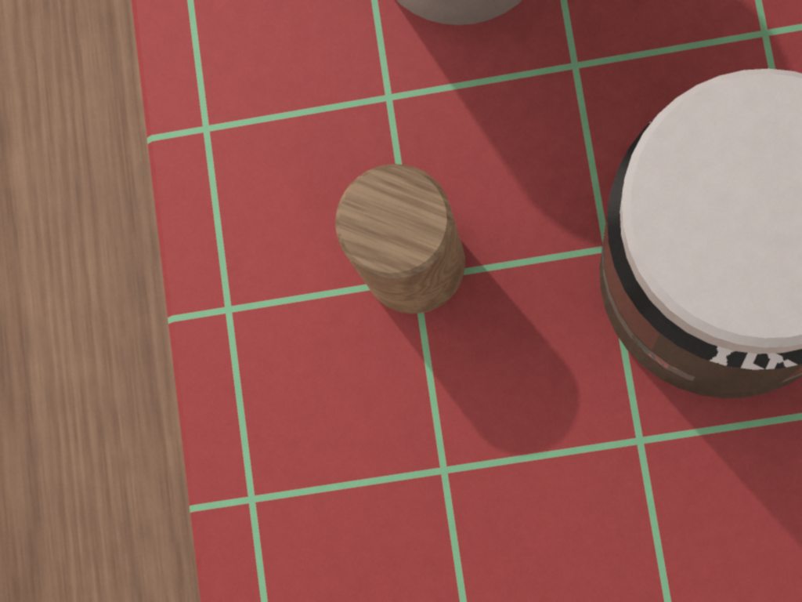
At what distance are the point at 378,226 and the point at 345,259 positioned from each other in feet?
0.210

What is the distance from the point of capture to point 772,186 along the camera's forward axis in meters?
0.358

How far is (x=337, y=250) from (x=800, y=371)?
14.9 cm

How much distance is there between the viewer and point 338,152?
0.469 meters

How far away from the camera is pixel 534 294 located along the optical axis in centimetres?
45.4

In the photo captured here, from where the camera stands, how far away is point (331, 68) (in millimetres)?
474

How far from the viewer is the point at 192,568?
48.80 inches

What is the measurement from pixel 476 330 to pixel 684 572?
0.095 meters

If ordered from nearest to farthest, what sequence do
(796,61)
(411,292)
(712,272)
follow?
(712,272) → (411,292) → (796,61)

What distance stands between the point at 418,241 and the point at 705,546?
5.08 inches

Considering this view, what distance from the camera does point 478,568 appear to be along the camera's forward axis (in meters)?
0.442

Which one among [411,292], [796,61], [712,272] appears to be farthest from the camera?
[796,61]

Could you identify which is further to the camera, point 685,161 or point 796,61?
point 796,61

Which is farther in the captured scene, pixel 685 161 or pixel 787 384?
pixel 787 384

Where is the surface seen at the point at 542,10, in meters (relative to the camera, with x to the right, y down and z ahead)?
(0.045, -0.093, 0.470)

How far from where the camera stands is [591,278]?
45.3 centimetres

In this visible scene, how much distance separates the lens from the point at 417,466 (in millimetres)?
449

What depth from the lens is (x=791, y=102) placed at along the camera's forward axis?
36.1 cm

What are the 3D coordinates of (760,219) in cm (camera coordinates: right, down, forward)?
(8.7, -2.0, 35.6)

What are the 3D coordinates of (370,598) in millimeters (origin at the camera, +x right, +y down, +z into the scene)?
(-9, 90, 444)

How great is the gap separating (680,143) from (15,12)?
42.96 inches

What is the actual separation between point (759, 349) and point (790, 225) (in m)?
0.031
